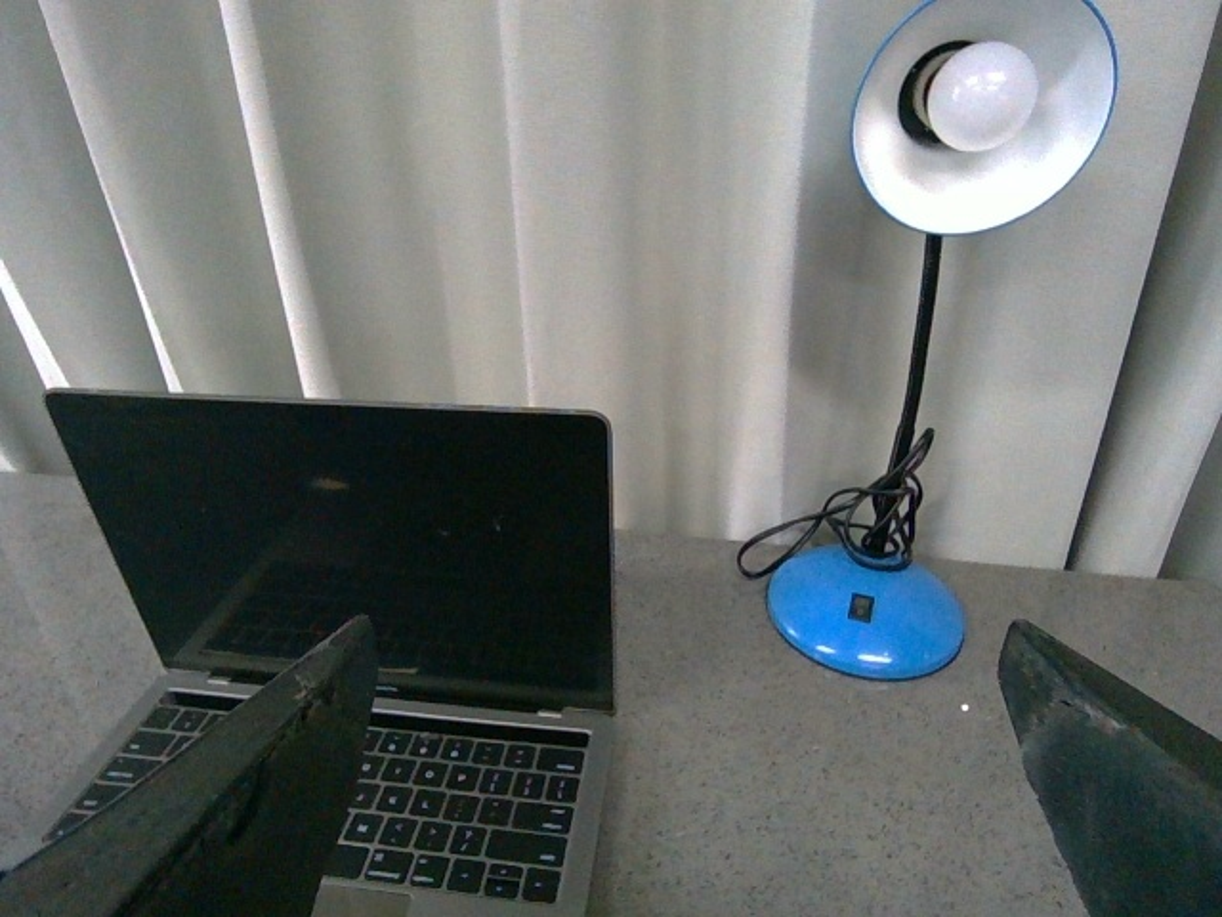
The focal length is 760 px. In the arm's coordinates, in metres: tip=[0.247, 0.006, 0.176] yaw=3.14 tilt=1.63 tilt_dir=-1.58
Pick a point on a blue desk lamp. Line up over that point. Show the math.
Blue desk lamp: pixel (986, 96)
Going straight down, the gripper lands: below the picture
Error right in the picture ≈ 0.169 m
Error up in the picture ≈ 0.313 m
Picture right, in the arm's axes = (cos(yaw), sin(yaw)) = (cos(3.14), sin(3.14)) = (-1.000, 0.002)
Picture up, in the arm's axes = (-sin(yaw), cos(yaw)) = (-0.002, -1.000)
Move = error right × picture right + error up × picture up = 0.169 × (-1.000, 0.002) + 0.313 × (-0.002, -1.000) = (-0.170, -0.313) m
New position = tip + move = (0.247, 0.006) + (-0.170, -0.313) = (0.077, -0.307) m
Distance to move = √((-0.170)² + (-0.313)²) = 0.356 m
Lined up already (within 0.02 m)? 0.356 ≥ 0.02, so no
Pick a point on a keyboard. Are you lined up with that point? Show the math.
Keyboard: pixel (461, 810)
Going straight down, the gripper lands: below the picture
Error right in the picture ≈ -0.097 m
Error up in the picture ≈ 0.202 m
Picture right, in the arm's axes = (cos(yaw), sin(yaw)) = (cos(3.14), sin(3.14)) = (-1.000, 0.002)
Picture up, in the arm's axes = (-sin(yaw), cos(yaw)) = (-0.002, -1.000)
Move = error right × picture right + error up × picture up = -0.097 × (-1.000, 0.002) + 0.202 × (-0.002, -1.000) = (0.097, -0.202) m
New position = tip + move = (0.247, 0.006) + (0.097, -0.202) = (0.344, -0.196) m
Distance to move = √(0.097² + (-0.202)²) = 0.224 m
Lined up (within 0.02 m)? 0.224 ≥ 0.02, so no
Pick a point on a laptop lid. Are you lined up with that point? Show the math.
Laptop lid: pixel (222, 478)
Going straight down, the gripper lands: below the picture
Error right in the picture ≈ -0.215 m
Error up in the picture ≈ 0.272 m
Picture right, in the arm's axes = (cos(yaw), sin(yaw)) = (cos(3.14), sin(3.14)) = (-1.000, 0.002)
Picture up, in the arm's axes = (-sin(yaw), cos(yaw)) = (-0.002, -1.000)
Move = error right × picture right + error up × picture up = -0.215 × (-1.000, 0.002) + 0.272 × (-0.002, -1.000) = (0.214, -0.272) m
New position = tip + move = (0.247, 0.006) + (0.214, -0.272) = (0.461, -0.266) m
Distance to move = √(0.214² + (-0.272)²) = 0.346 m
Lined up (within 0.02 m)? 0.346 ≥ 0.02, so no
